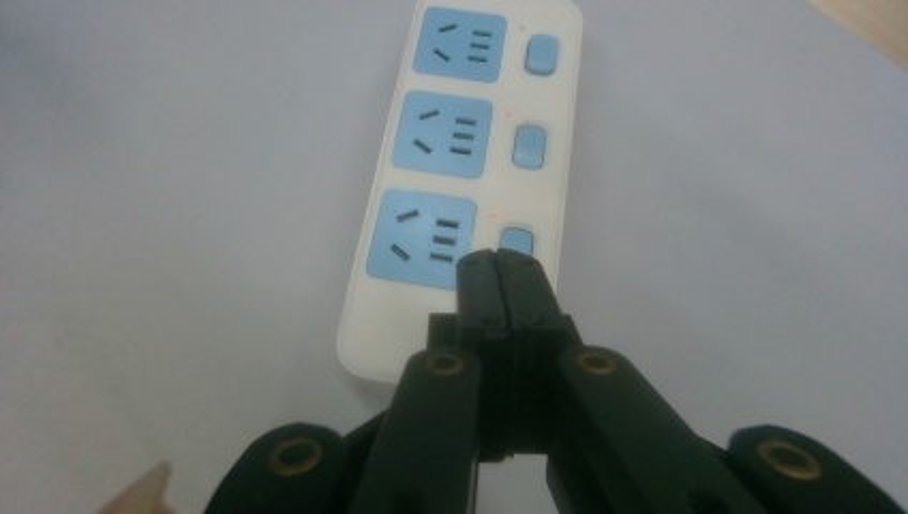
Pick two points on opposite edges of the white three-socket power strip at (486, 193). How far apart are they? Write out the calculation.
Physical size: about 7.0 cm
Opposite edges: (377, 168), (561, 211)
Apparent size = sqrt((561 - 377)^2 + (211 - 168)^2) = 189 px
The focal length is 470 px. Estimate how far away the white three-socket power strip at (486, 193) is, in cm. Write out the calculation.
Distance from the camera = focal length * physical size / apparent size = 470 * 7.0 / 189 = 17.4 cm
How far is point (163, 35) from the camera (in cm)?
22.3
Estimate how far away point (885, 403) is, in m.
0.181
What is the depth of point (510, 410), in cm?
8.1
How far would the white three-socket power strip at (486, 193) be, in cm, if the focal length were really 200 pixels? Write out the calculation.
Distance from the camera = focal length * physical size / apparent size = 200 * 7.0 / 189 = 7.4 cm
